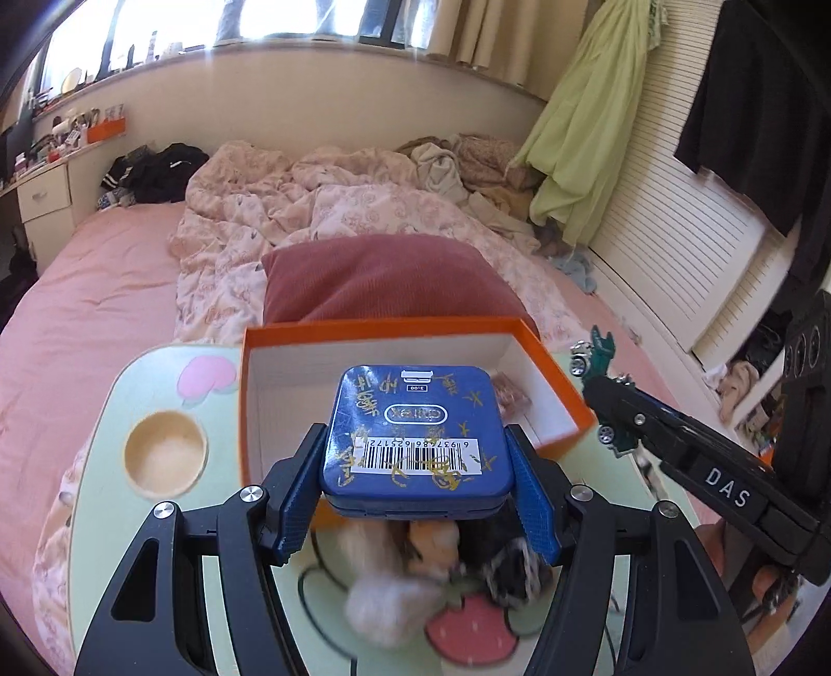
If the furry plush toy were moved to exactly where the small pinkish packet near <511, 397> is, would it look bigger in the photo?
No.
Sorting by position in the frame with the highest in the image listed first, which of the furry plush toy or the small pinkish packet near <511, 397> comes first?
The small pinkish packet.
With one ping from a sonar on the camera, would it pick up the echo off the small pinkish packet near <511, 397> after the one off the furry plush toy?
Yes.
